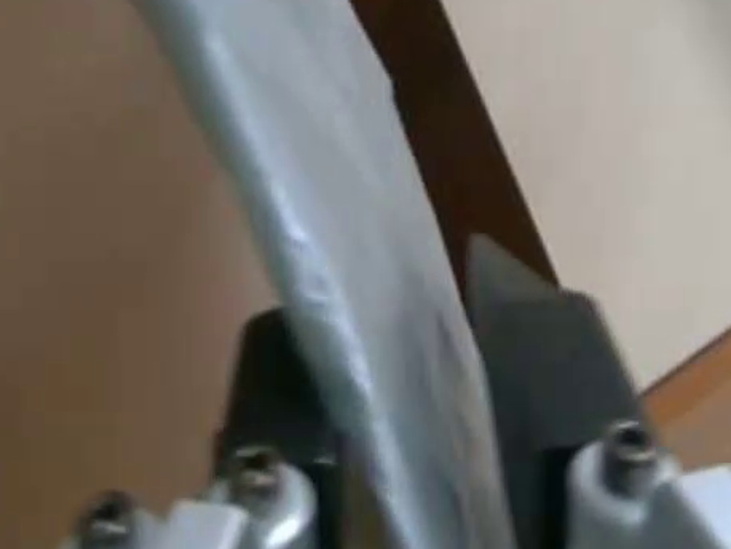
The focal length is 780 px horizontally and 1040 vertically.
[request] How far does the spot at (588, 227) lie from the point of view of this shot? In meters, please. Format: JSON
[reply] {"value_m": 0.360}
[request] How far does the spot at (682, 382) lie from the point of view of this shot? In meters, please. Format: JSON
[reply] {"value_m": 0.331}
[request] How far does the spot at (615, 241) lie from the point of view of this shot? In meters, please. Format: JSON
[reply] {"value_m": 0.352}
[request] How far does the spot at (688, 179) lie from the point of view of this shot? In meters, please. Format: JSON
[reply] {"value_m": 0.336}
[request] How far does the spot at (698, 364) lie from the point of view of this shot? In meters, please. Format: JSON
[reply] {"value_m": 0.328}
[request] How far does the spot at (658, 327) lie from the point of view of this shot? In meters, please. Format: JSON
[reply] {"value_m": 0.337}
